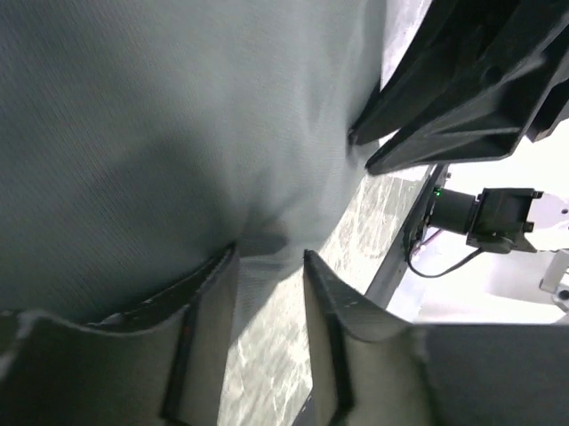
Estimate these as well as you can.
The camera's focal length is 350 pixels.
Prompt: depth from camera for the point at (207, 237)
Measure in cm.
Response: 14.0 centimetres.

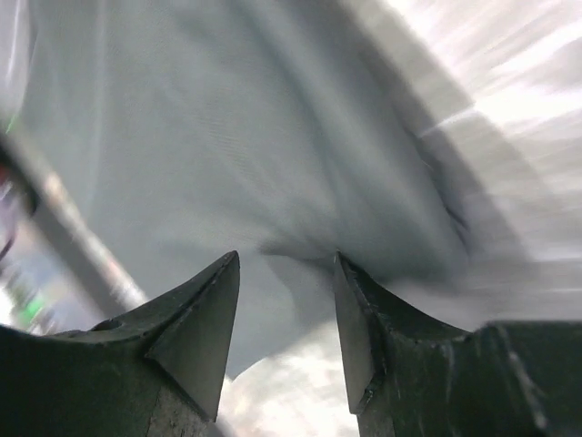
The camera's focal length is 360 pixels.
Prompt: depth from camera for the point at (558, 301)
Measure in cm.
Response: 11.2 centimetres.

